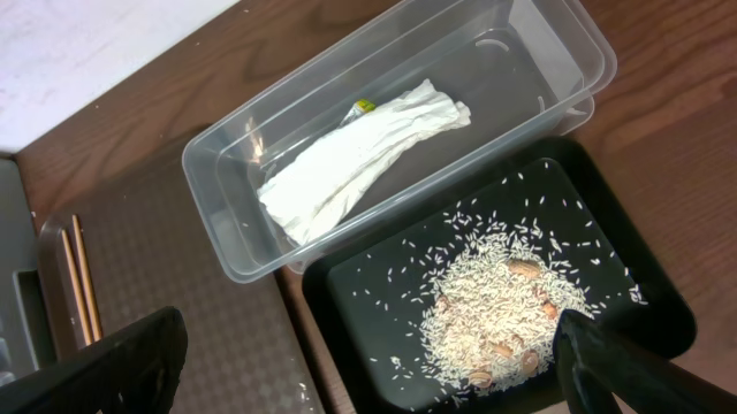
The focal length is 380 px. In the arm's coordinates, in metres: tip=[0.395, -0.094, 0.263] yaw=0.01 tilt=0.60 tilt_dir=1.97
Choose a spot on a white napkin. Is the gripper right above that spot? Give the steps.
White napkin: at (311, 194)
Going straight down, the gripper lands at: (439, 276)
Gap right in the image ≈ -0.113 m
Gap up in the image ≈ 0.075 m
Image right, in the arm's axes = (cos(yaw), sin(yaw)) = (cos(0.01), sin(0.01)) = (1.000, 0.010)
Image up, in the arm's axes = (-sin(yaw), cos(yaw)) = (-0.010, 1.000)
Move = gap right × image right + gap up × image up = -0.113 × (1.000, 0.010) + 0.075 × (-0.010, 1.000) = (-0.114, 0.074) m
Goal = tip + move = (0.395, -0.094) + (-0.114, 0.074) = (0.281, -0.020) m
Length of the move = √((-0.114)² + 0.074²) = 0.136 m
Lined up (within 0.02 m)? 0.136 ≥ 0.02, so no
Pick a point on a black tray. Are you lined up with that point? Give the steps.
Black tray: at (364, 329)
Going straight down, the gripper lands at: (439, 276)
Gap right in the image ≈ -0.074 m
Gap up in the image ≈ -0.052 m
Image right, in the arm's axes = (cos(yaw), sin(yaw)) = (cos(0.01), sin(0.01)) = (1.000, 0.010)
Image up, in the arm's axes = (-sin(yaw), cos(yaw)) = (-0.010, 1.000)
Move = gap right × image right + gap up × image up = -0.074 × (1.000, 0.010) + (-0.052) × (-0.010, 1.000) = (-0.073, -0.053) m
Goal = tip + move = (0.395, -0.094) + (-0.073, -0.053) = (0.322, -0.147) m
Length of the move = √((-0.073)² + (-0.053)²) = 0.090 m
Lined up (within 0.02 m)? 0.090 ≥ 0.02, so no
